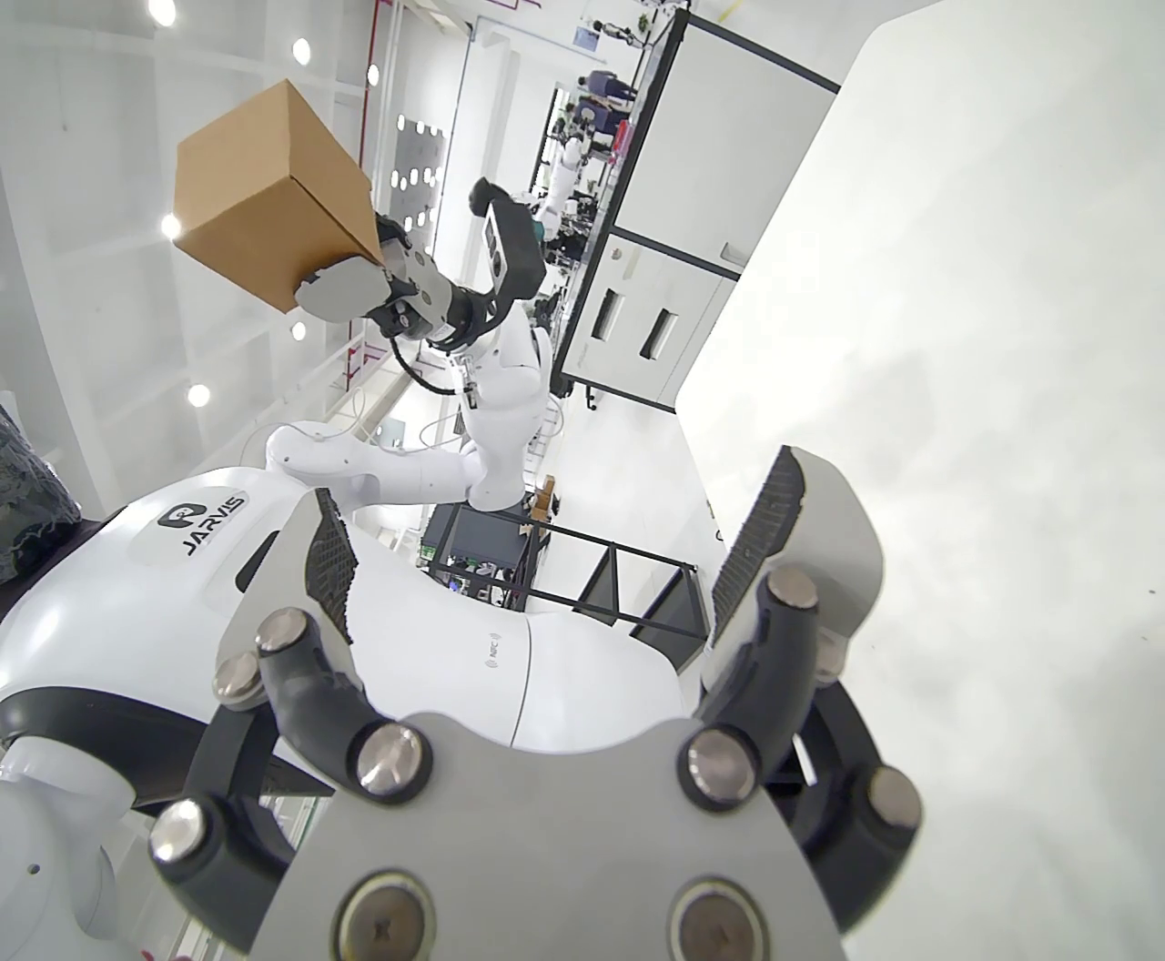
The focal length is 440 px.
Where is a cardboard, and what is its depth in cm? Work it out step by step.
Pixel: (273, 201)
Endpoints: (216, 120), (309, 273)
Size in the image = sqrt((309 - 216)^2 + (273 - 120)^2) = 179 px
True size: about 9.6 cm
Depth = focal length * true size / size in the image = 440 * 9.6 / 179 = 23.6 cm
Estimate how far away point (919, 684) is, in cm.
26.5
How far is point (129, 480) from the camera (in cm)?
370.2
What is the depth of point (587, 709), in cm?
41.8
